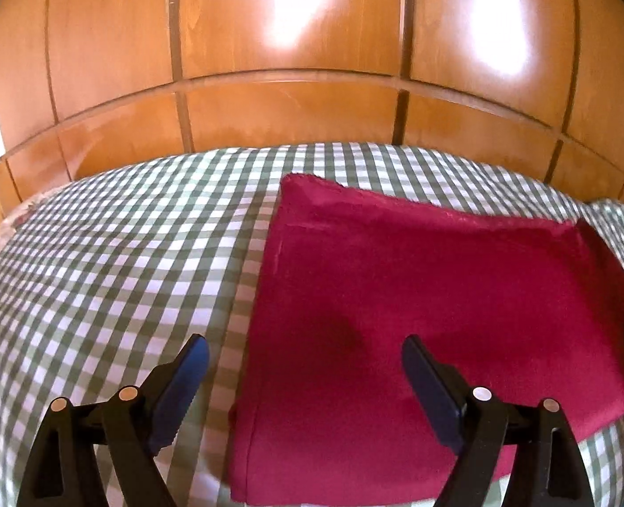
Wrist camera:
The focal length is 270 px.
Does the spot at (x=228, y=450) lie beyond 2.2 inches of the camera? Yep.
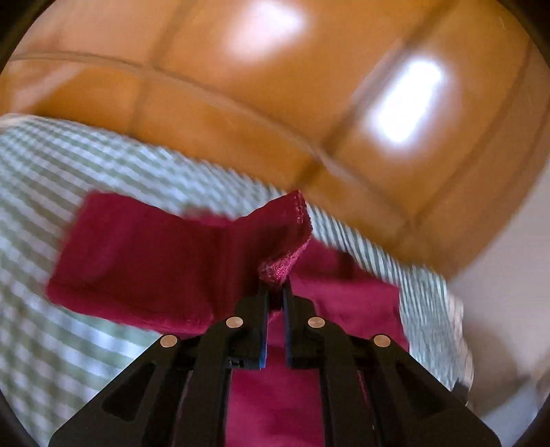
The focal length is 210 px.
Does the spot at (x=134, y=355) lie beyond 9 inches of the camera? Nope.
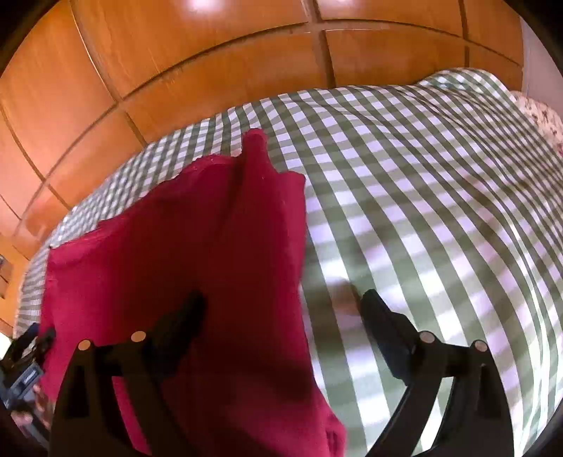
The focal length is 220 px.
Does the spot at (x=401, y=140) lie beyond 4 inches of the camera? Yep.
